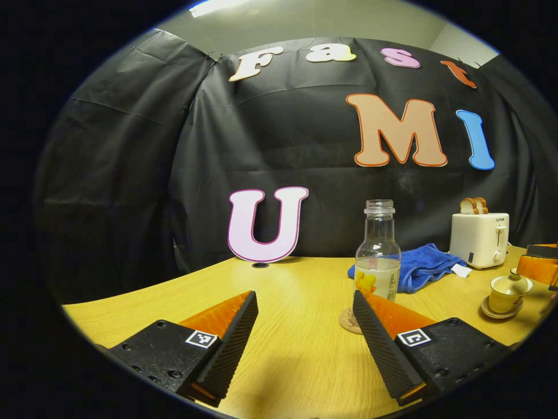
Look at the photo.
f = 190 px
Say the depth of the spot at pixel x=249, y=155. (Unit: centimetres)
approx. 74.4 centimetres
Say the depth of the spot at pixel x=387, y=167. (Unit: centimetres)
approx. 55.5 centimetres
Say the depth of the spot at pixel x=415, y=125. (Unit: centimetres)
approx. 48.6 centimetres
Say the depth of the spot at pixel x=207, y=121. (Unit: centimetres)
approx. 75.6 centimetres
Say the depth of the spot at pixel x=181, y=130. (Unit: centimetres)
approx. 75.0 centimetres
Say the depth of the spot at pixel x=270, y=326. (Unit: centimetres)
approx. 23.9 centimetres
